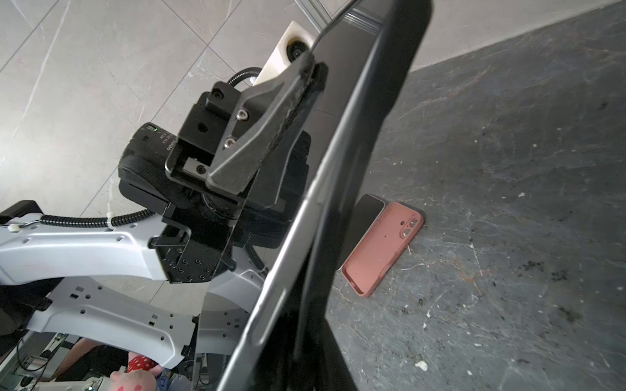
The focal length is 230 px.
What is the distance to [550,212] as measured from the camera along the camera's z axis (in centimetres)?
25.6

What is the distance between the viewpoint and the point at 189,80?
588mm

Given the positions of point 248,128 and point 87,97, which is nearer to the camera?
point 248,128

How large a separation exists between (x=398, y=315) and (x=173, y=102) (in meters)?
0.66

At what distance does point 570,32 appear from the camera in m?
0.35

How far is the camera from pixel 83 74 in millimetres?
498

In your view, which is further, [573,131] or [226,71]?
[226,71]

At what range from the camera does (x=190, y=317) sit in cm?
39.5

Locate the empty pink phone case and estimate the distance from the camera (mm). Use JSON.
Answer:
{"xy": [381, 246], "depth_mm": 383}

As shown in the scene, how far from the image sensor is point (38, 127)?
48.0 centimetres

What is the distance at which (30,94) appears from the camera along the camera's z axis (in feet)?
1.53

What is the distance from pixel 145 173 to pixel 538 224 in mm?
387

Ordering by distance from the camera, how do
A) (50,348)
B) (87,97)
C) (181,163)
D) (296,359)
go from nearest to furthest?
1. (296,359)
2. (181,163)
3. (87,97)
4. (50,348)

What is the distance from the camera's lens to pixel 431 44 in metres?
0.56

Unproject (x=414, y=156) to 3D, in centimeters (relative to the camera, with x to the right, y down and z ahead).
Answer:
(19.0, -6.9, 44.5)

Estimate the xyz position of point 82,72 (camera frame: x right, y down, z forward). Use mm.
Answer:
(-522, -262, 496)

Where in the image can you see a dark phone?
[364, 218]

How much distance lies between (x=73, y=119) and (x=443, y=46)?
86.6 cm

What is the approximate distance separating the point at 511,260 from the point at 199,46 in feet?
2.43
